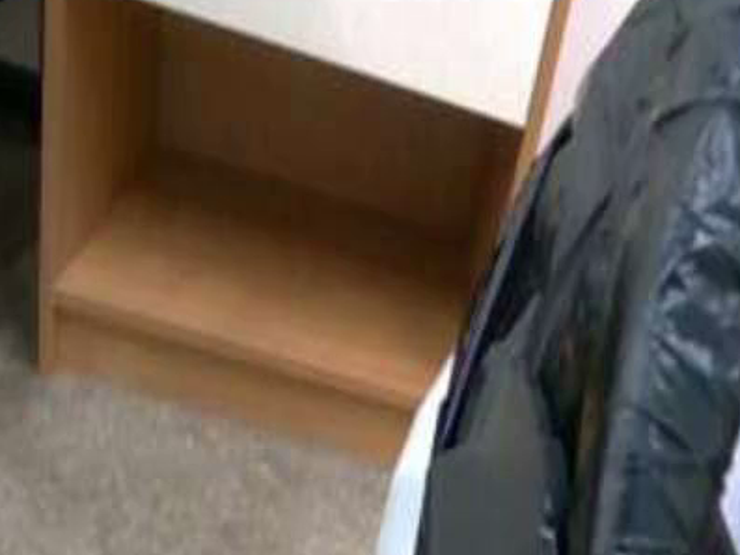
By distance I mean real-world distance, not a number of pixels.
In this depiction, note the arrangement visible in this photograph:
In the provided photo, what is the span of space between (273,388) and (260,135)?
299mm

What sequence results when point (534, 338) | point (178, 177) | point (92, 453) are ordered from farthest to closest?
point (178, 177)
point (92, 453)
point (534, 338)

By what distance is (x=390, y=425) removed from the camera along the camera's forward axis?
0.826m

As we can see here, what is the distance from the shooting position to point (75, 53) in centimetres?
77.2

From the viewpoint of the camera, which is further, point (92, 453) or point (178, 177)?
point (178, 177)

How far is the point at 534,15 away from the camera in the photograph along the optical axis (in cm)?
69.8

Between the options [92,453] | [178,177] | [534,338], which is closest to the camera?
[534,338]

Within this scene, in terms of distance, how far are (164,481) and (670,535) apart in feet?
2.367

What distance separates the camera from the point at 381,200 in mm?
1055

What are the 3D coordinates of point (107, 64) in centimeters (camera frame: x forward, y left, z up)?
(85.5, 22.8, 13.8)

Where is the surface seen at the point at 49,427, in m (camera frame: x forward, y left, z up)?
(0.782, 0.265, -0.096)

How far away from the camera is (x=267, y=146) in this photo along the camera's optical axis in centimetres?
105.6

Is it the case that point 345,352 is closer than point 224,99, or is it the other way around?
point 345,352

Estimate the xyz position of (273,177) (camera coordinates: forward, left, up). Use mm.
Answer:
(1063, 105, 81)

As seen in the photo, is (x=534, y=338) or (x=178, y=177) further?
(x=178, y=177)

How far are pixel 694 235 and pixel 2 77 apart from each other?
3.932 feet

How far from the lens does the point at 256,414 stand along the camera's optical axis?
83.6cm

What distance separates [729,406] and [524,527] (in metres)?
0.028

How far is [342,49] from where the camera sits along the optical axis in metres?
0.720

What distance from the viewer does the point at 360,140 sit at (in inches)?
40.89

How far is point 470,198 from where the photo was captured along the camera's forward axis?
3.404 feet

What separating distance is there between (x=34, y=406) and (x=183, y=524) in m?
0.161

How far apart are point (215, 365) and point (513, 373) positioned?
0.722 metres
